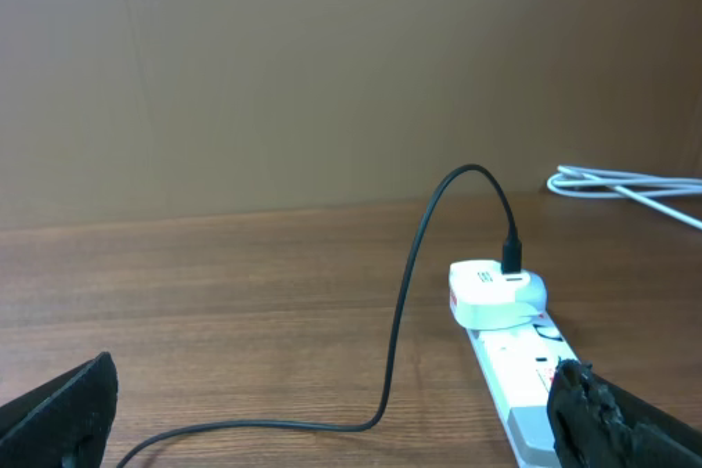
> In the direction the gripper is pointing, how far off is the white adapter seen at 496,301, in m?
0.203 metres
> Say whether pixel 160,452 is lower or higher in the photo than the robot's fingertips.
Lower
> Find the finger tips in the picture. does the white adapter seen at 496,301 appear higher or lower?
Higher
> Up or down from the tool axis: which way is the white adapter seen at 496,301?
Down
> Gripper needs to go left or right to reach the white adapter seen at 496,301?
Right
